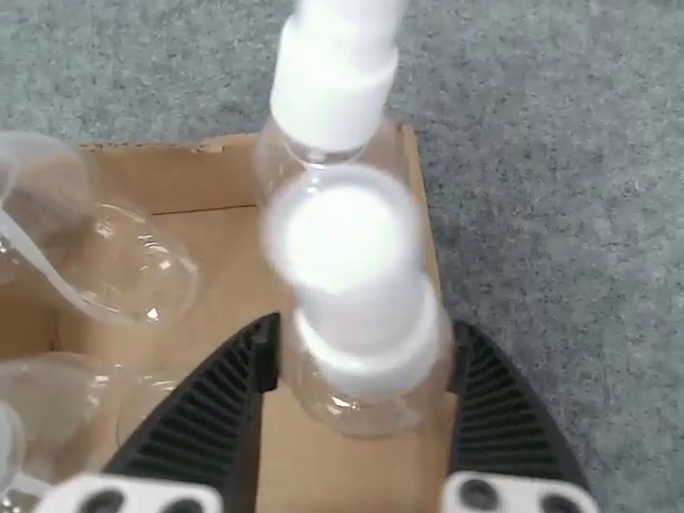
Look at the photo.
<question>How far does the camera sit from the point at [130, 476], in cm?</question>
<answer>8 cm</answer>
<question>Which of the point at [557, 188] and the point at [95, 491] is the camera farther from?</question>
<answer>the point at [557, 188]</answer>
<question>How far is the point at [626, 139] from where the picture was taken, in cm?</question>
<answer>23 cm</answer>
<question>Find the distance between the point at [540, 212] and the camera. In cm, please.</question>
<answer>22 cm</answer>
